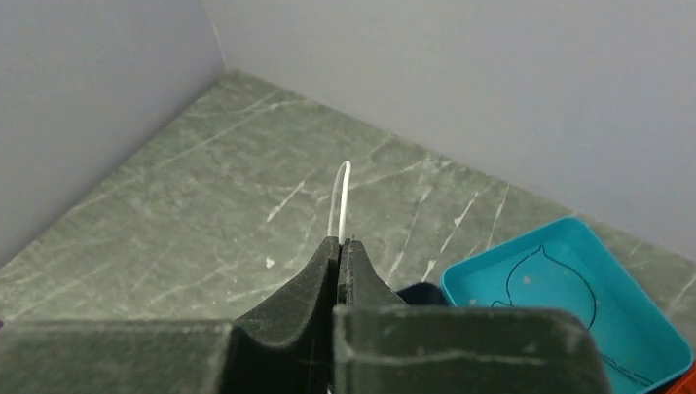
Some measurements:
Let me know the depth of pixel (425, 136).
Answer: 617 millimeters
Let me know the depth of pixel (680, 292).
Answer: 469 millimeters
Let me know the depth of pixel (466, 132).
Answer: 563 millimeters
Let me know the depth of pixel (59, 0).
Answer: 539 millimeters
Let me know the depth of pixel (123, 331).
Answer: 34 millimeters
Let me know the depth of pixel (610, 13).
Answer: 357 millimeters
